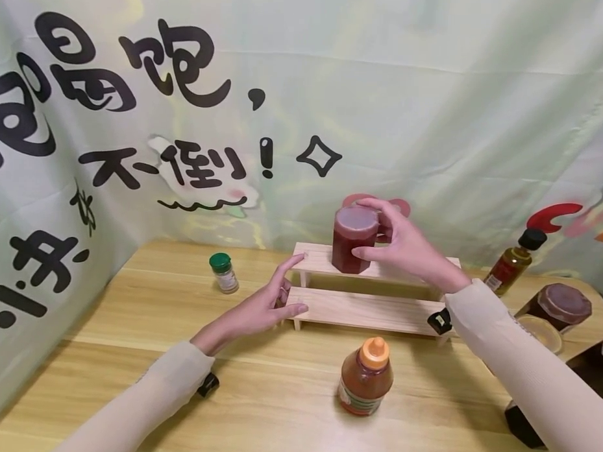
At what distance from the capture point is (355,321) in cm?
50.2

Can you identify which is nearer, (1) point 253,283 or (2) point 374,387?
(2) point 374,387

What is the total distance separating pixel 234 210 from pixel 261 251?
138mm

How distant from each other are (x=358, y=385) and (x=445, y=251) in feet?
1.160

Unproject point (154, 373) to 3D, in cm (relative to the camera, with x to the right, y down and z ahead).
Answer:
(-18.5, 20.7, 40.5)

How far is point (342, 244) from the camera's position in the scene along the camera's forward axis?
478mm

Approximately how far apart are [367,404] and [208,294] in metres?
0.375

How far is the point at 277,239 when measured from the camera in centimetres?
67.7

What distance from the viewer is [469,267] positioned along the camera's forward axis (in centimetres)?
63.8

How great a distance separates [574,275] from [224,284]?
72.3 cm

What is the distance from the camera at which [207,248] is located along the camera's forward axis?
736mm

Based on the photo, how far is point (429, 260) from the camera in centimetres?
38.6

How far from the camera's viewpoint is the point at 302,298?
21.32 inches

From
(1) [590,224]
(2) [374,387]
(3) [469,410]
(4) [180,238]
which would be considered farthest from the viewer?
(4) [180,238]

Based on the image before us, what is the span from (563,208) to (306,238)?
467mm

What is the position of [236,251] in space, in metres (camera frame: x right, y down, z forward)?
(-0.147, 0.066, 0.719)

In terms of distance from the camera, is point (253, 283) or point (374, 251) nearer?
point (374, 251)

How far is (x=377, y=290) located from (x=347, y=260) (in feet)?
0.557

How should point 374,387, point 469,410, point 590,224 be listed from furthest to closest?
1. point 590,224
2. point 469,410
3. point 374,387

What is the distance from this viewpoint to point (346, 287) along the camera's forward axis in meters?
0.633

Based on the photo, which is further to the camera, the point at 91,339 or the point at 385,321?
the point at 91,339

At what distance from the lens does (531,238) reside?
467 millimetres

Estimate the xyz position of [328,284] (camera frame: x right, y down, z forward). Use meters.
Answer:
(0.058, 0.139, 0.647)
